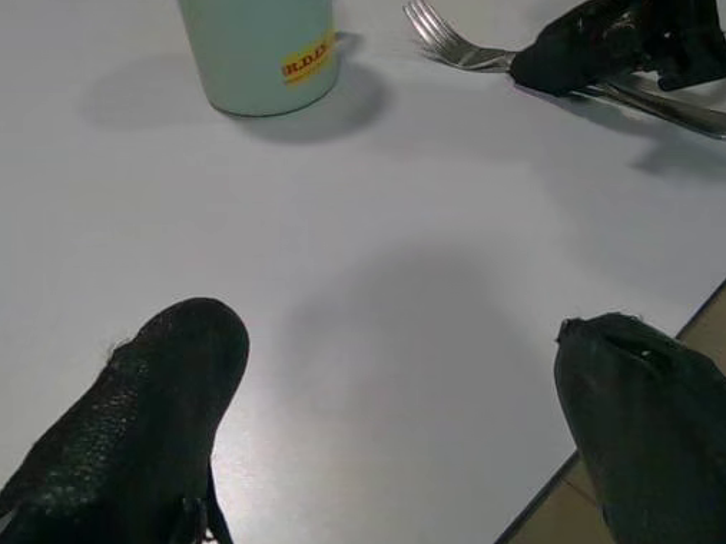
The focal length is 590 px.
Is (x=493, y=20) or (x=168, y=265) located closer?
(x=168, y=265)

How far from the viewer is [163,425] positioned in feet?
0.22

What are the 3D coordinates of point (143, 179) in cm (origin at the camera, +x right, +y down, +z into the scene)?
(-10.1, -4.2, 26.4)

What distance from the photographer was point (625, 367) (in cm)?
8.0

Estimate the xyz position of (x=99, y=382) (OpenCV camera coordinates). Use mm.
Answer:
(-32, 14, 70)

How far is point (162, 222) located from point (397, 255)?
0.10 m

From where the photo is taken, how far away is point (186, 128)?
286 mm

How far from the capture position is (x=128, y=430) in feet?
0.20

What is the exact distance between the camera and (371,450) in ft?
0.59

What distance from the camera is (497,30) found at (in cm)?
34.0

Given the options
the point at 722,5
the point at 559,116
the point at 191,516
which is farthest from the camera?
the point at 559,116

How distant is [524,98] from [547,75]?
1.9 cm

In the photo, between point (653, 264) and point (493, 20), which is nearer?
point (653, 264)

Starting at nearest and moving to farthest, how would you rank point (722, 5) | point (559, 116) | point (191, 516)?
point (191, 516) < point (722, 5) < point (559, 116)

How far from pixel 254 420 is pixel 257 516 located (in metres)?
0.03

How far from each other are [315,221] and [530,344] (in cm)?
9.9

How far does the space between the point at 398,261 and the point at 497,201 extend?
5.4 cm

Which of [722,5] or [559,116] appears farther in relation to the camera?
[559,116]

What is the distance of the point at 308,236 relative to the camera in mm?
237

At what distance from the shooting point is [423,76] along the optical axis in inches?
12.26

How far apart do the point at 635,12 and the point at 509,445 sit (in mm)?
184

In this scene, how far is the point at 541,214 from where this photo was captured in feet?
0.79

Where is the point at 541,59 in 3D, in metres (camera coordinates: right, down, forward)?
(0.090, -0.107, 0.295)
